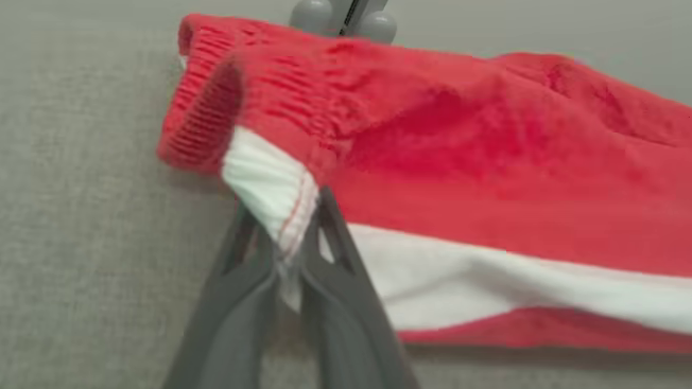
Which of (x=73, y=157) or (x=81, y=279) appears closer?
(x=81, y=279)

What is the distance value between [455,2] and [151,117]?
1.389ft

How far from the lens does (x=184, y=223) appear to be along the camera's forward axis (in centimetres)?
15.0

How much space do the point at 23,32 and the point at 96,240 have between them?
105mm

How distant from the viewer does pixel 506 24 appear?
54.7cm

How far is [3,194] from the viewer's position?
0.443ft

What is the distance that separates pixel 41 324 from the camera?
117mm

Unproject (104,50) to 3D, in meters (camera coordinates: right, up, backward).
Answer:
(-0.094, 0.056, -0.193)

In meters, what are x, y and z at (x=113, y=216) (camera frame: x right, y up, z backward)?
(-0.066, -0.007, -0.143)

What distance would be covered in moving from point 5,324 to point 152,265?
3.7 centimetres

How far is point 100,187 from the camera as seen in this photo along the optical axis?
0.484 feet

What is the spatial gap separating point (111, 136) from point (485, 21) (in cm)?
46.8

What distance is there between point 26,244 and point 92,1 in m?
0.432

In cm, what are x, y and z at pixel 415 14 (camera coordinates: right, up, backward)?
(7.0, 18.4, -52.8)

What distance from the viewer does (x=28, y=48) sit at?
180 mm

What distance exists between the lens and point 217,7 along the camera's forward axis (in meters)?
0.494

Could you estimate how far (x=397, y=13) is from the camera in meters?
0.526

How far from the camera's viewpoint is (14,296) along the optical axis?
119mm

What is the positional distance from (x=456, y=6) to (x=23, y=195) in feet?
1.566
